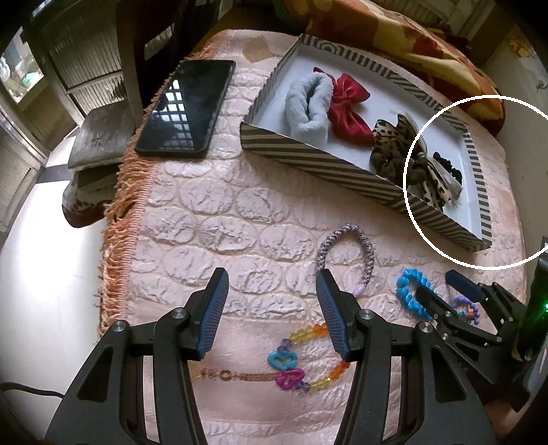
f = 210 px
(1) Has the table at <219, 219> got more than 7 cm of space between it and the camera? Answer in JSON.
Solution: {"value": true}
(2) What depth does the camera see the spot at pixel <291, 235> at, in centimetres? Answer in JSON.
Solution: {"value_cm": 16.5}
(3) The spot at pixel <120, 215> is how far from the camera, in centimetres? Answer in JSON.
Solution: {"value_cm": 15.1}
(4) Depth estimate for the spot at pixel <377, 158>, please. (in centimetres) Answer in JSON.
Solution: {"value_cm": 17.3}
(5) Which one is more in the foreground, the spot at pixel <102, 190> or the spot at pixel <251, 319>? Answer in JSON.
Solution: {"value": "spot at pixel <251, 319>"}
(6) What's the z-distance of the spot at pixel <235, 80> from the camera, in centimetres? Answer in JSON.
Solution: {"value_cm": 20.6}
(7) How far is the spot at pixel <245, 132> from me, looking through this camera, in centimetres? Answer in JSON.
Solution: {"value_cm": 15.3}
